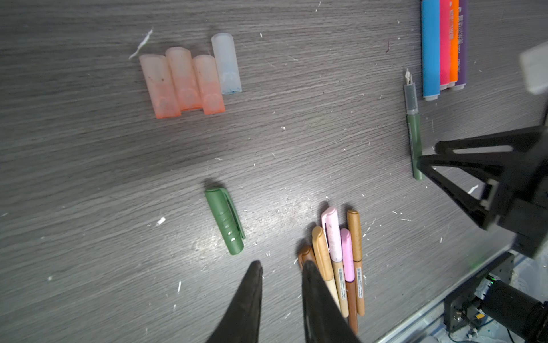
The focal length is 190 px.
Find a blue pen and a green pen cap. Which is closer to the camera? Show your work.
Blue pen: pixel (429, 47), depth ≈ 21.0 cm
Green pen cap: pixel (219, 200), depth ≈ 15.1 cm
Comparison: 15.1 < 21.0
Closer: green pen cap
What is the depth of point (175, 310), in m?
0.164
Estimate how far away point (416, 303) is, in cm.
30.2
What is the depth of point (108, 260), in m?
0.140
